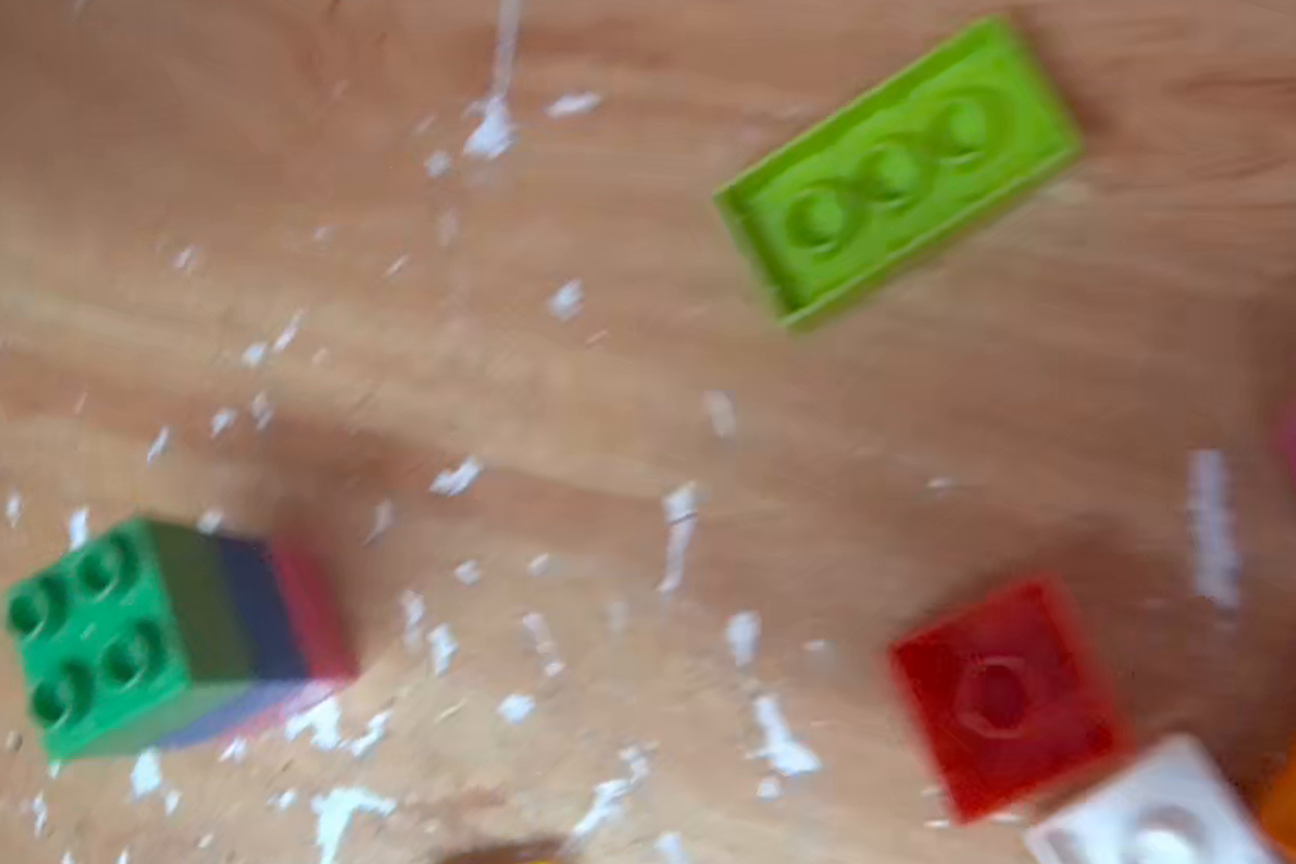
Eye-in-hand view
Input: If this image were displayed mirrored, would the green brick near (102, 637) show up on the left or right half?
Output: right
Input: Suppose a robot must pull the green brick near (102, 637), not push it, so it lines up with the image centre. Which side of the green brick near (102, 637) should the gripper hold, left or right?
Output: right
